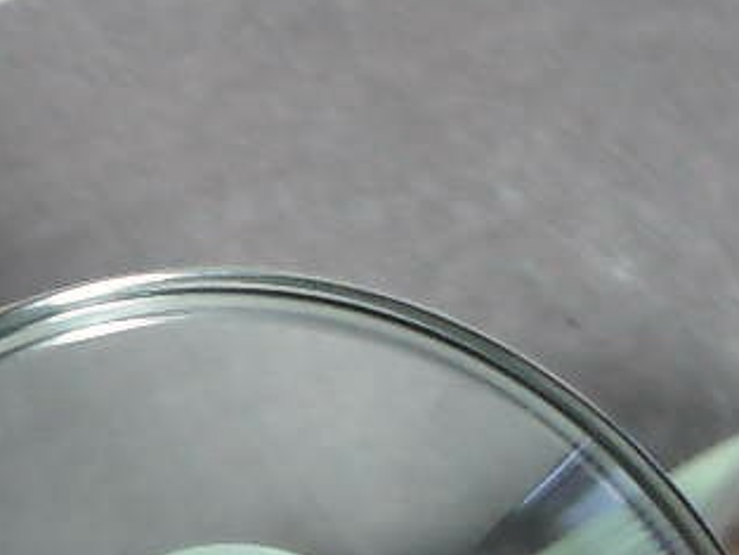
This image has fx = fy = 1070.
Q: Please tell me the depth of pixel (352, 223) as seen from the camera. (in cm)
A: 50.2 cm
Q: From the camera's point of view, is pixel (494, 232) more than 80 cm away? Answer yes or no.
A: no
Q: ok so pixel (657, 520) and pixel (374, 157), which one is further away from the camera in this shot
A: pixel (374, 157)
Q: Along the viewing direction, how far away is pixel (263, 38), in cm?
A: 55.5 cm
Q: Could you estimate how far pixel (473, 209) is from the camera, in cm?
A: 51.9 cm
